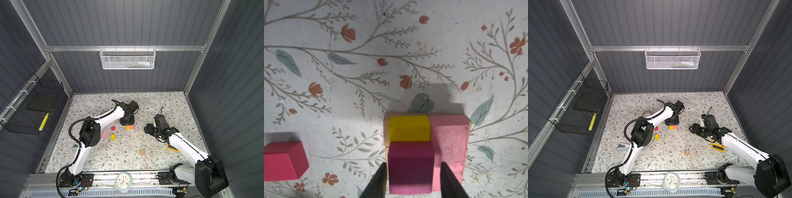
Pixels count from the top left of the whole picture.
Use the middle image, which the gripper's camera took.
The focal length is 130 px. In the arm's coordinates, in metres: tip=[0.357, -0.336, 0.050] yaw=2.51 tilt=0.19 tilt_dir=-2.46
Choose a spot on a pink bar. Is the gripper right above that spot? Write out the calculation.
Pink bar: at (450, 137)
Going straight down, the gripper lands at: (412, 171)
Error right in the image ≈ 0.028 m
Error up in the image ≈ 0.023 m
Image right, in the arm's axes = (cos(yaw), sin(yaw)) = (cos(2.51), sin(2.51)) = (-0.807, 0.590)
Image up, in the arm's axes = (-sin(yaw), cos(yaw)) = (-0.590, -0.807)
Move = error right * image right + error up * image up = 0.028 * (-0.807, 0.590) + 0.023 * (-0.590, -0.807) = (-0.036, -0.002) m
Target = tip + move = (0.357, -0.336) + (-0.036, -0.002) = (0.321, -0.338) m
Distance to move = sqrt((-0.036)^2 + (-0.002)^2) = 0.036 m
Lined up (within 0.02 m)? 0.036 >= 0.02, so no
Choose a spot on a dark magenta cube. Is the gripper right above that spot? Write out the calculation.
Dark magenta cube: at (411, 166)
Going straight down, the gripper lands at: (412, 171)
Error right in the image ≈ -0.001 m
Error up in the image ≈ 0.012 m
Image right, in the arm's axes = (cos(yaw), sin(yaw)) = (cos(2.51), sin(2.51)) = (-0.807, 0.590)
Image up, in the arm's axes = (-sin(yaw), cos(yaw)) = (-0.590, -0.807)
Move = error right * image right + error up * image up = -0.001 * (-0.807, 0.590) + 0.012 * (-0.590, -0.807) = (-0.006, -0.010) m
Target = tip + move = (0.357, -0.336) + (-0.006, -0.010) = (0.351, -0.346) m
Distance to move = sqrt((-0.006)^2 + (-0.010)^2) = 0.012 m
Lined up (within 0.02 m)? 0.012 < 0.02, so yes
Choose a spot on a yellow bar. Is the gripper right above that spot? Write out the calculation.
Yellow bar: at (408, 128)
Going straight down, the gripper lands at: (412, 171)
Error right in the image ≈ -0.003 m
Error up in the image ≈ 0.029 m
Image right, in the arm's axes = (cos(yaw), sin(yaw)) = (cos(2.51), sin(2.51)) = (-0.807, 0.590)
Image up, in the arm's axes = (-sin(yaw), cos(yaw)) = (-0.590, -0.807)
Move = error right * image right + error up * image up = -0.003 * (-0.807, 0.590) + 0.029 * (-0.590, -0.807) = (-0.015, -0.025) m
Target = tip + move = (0.357, -0.336) + (-0.015, -0.025) = (0.342, -0.361) m
Distance to move = sqrt((-0.015)^2 + (-0.025)^2) = 0.029 m
Lined up (within 0.02 m)? 0.029 >= 0.02, so no
